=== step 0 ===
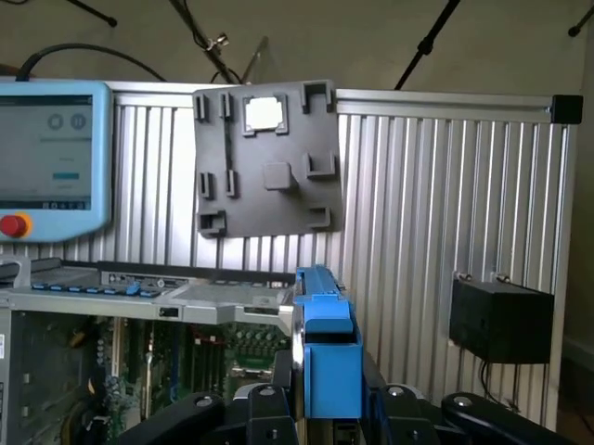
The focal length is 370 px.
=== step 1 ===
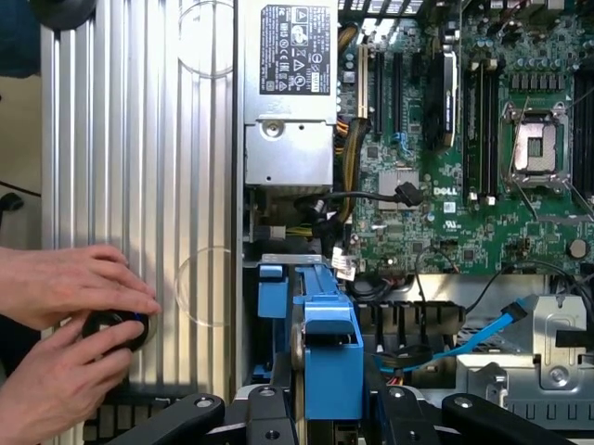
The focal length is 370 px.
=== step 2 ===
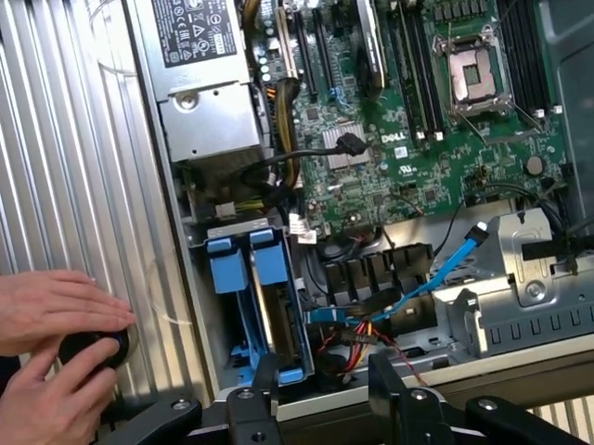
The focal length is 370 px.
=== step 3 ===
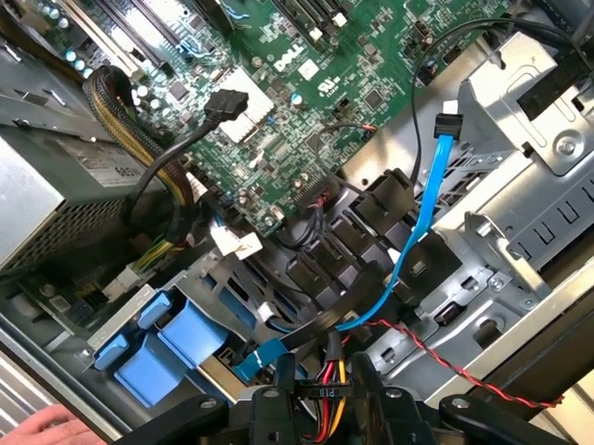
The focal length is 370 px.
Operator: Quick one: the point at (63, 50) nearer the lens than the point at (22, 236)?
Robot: no
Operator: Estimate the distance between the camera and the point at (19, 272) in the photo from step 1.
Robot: approx. 35 cm
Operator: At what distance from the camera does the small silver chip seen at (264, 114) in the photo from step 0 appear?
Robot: approx. 51 cm
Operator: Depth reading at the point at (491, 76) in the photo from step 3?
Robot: approx. 22 cm
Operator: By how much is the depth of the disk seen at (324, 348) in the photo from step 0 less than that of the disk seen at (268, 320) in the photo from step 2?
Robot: 16 cm
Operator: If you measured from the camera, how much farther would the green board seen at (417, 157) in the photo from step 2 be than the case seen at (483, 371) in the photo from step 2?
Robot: approx. 15 cm
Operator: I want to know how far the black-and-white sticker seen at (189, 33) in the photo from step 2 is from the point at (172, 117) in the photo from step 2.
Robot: approx. 6 cm
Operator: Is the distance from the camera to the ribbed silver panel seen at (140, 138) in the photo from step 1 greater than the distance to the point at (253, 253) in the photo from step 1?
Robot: yes
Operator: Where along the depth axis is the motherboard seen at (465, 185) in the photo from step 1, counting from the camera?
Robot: approx. 41 cm
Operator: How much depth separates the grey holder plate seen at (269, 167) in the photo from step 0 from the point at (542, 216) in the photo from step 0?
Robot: approx. 12 cm
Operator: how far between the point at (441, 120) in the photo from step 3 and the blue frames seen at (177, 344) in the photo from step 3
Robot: approx. 18 cm
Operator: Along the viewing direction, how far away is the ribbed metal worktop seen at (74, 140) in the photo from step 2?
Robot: approx. 42 cm
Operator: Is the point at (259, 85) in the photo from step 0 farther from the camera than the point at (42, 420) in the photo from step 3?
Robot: yes
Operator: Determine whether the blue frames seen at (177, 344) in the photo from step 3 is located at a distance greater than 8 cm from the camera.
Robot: yes
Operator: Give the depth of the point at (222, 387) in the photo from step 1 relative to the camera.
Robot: approx. 44 cm
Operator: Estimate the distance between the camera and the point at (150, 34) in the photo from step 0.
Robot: approx. 140 cm
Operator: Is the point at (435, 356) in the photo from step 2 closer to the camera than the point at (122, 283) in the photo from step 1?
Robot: yes
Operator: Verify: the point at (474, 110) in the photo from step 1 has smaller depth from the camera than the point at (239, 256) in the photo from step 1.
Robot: no
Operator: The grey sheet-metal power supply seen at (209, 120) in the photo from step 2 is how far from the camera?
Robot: approx. 25 cm
